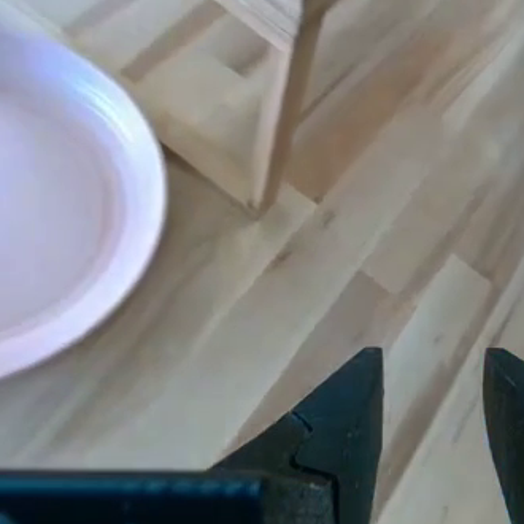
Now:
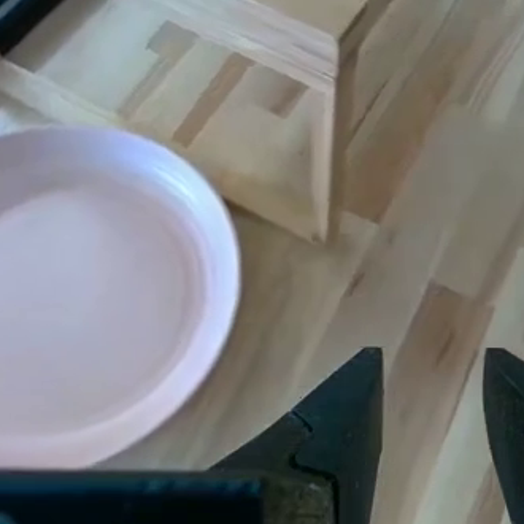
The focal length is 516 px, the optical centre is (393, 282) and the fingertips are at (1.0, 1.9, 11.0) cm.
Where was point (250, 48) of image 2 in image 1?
out of view
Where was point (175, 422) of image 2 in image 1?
[62, 360]
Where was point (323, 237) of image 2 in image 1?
[256, 203]
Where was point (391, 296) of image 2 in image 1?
[315, 277]
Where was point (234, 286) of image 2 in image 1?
[153, 234]
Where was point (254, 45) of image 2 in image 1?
out of view
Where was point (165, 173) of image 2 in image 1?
[101, 101]
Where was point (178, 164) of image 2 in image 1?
[117, 94]
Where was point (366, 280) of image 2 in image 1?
[293, 256]
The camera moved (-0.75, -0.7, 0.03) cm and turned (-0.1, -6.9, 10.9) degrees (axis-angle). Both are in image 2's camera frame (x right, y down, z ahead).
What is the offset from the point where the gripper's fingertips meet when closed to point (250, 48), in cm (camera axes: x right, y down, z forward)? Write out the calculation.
Match in image 1: out of view, so can't triangulate
Estimated depth ≈ 18.5 cm
Right of the camera = (x - centre x) * depth / focal length = (250 - 393) * 18.5 / 516 = -5.1 cm
Down from the camera = (y - centre y) * depth / focal length = (48 - 282) * 18.5 / 516 = -8.4 cm
From the fingertips = (right, down, depth) - fingertips = (-5.1, -8.4, 18.5) - (1.0, 1.9, 11.0) = (-6.1, -10.3, 7.5) cm
If I closed now, would that point be between the fingertips? no
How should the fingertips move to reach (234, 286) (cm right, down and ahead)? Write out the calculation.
Match in image 1: (153, 234)
Lens distortion: small
Corrected for the turn = (153, 234) rotated by (0.1, 6.9, -10.9) degrees = (220, 274)
Parallax in x = 220 - 234 = -14 px
Pixels from centre = 220 - 393 = -173 px
Depth = (focal length * move right - pixels from centre * move ahead) / parallax = (516 * (-0.75) - (-173) * 0.03) / (-14) = (-387 - (-5.19)) / (-14) = -381.81 / (-14) = 27.3 cm
Right of the camera = (x - centre x) * depth / focal length = (234 - 393) * 27.3 / 516 = -8.4 cm
Down from the camera = (y - centre y) * depth / focal length = (286 - 282) * 27.3 / 516 = 0.2 cm
From the fingertips = (right, down, depth) - fingertips = (-8.4, 0.2, 27.3) - (1.0, 1.9, 11.0) = (-9.4, -1.7, 16.3) cm
If I closed now, would that point be between the fingertips? no
